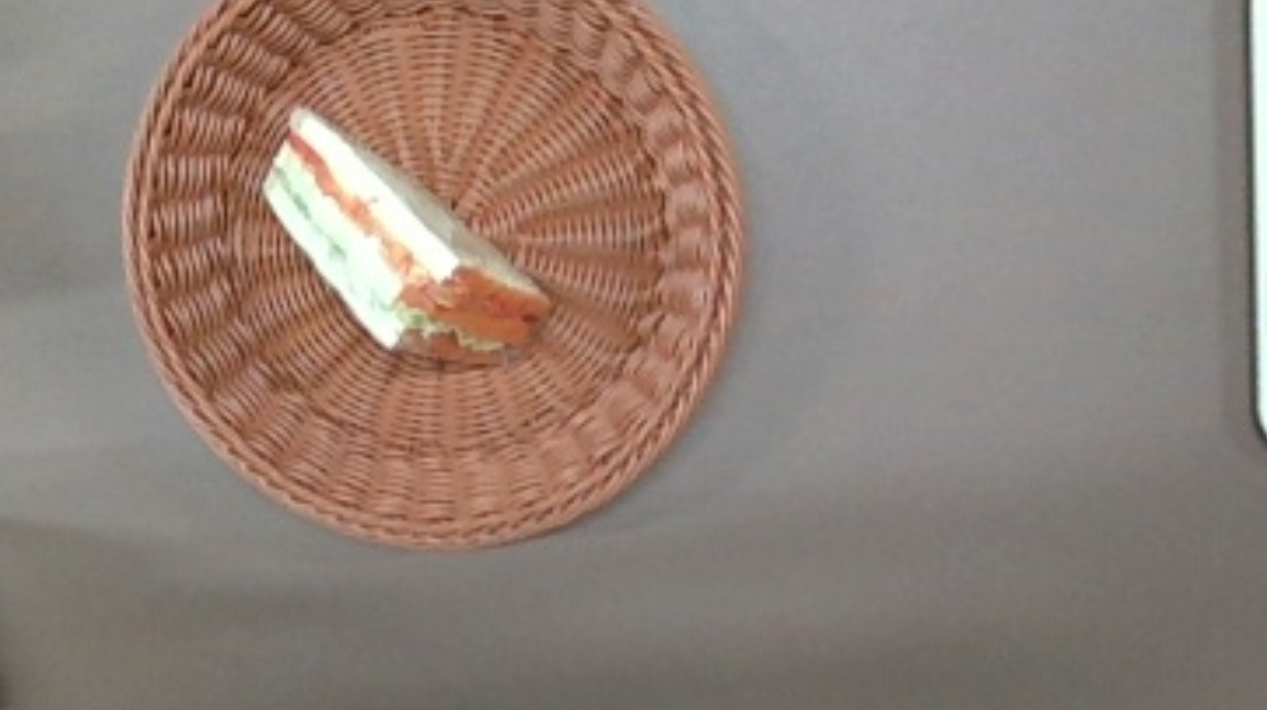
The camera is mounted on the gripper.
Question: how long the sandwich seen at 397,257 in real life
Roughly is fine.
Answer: Around 15 centimetres, longest side.

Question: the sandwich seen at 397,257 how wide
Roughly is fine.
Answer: It measures about 6 centimetres.

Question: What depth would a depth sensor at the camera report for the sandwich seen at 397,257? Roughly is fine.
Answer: Around 64 centimetres.

